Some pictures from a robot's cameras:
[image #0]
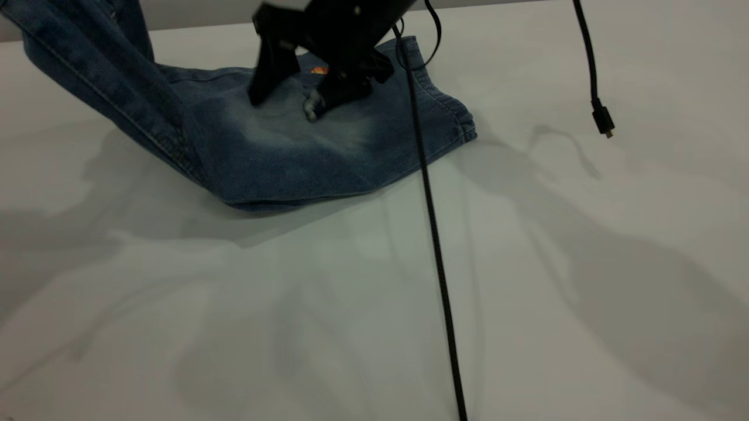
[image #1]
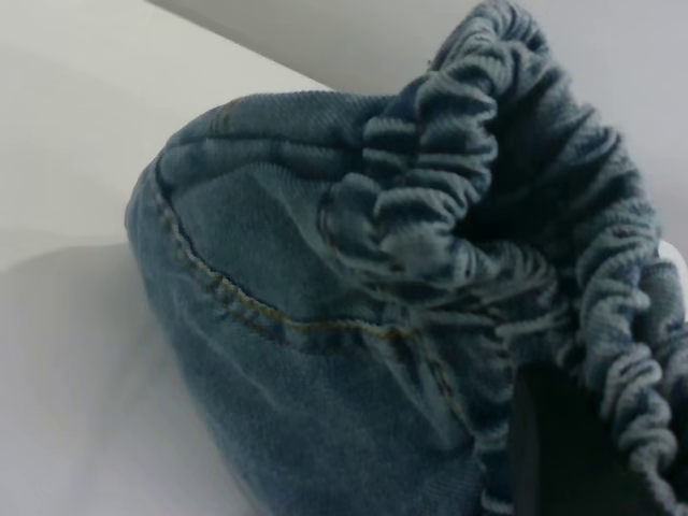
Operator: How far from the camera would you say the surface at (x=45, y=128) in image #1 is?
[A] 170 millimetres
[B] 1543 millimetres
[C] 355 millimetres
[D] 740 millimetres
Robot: [C]
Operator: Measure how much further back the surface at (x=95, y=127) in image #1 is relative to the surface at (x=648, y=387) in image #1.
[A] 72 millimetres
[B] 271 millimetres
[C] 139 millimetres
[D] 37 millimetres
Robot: [B]
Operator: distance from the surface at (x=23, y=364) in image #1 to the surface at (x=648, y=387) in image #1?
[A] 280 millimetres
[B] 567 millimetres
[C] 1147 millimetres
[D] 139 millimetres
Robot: [A]
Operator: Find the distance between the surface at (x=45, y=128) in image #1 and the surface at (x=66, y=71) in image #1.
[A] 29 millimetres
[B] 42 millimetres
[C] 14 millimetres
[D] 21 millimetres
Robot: [B]
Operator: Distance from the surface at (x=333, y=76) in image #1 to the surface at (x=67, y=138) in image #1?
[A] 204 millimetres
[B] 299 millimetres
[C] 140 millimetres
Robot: [B]
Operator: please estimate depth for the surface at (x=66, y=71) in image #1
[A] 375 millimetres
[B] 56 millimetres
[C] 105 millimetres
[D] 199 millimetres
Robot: [A]
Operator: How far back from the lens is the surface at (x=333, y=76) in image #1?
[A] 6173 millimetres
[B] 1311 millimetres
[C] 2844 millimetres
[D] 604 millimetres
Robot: [D]
